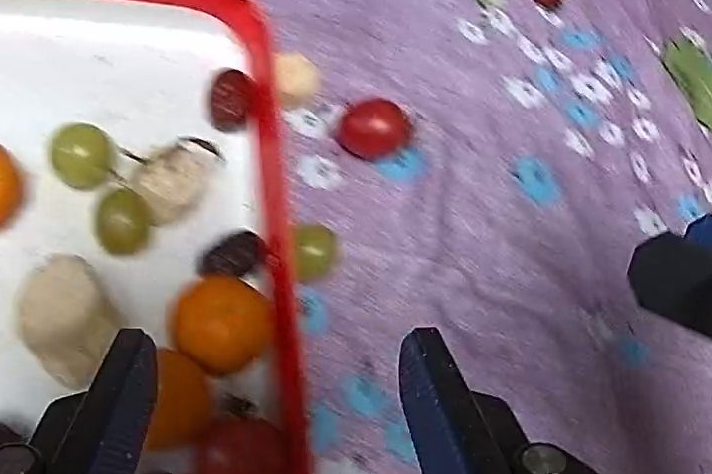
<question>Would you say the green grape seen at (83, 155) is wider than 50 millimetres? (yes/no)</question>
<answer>no</answer>
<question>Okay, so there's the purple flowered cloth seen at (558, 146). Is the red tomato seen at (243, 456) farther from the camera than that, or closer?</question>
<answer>closer</answer>
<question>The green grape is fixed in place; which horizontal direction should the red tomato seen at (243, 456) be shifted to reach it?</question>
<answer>left</answer>
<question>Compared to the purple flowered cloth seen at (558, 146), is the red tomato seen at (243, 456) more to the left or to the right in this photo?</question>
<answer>left</answer>
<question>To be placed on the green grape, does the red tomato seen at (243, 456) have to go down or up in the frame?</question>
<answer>up</answer>
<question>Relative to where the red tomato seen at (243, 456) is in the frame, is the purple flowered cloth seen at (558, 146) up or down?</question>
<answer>up</answer>
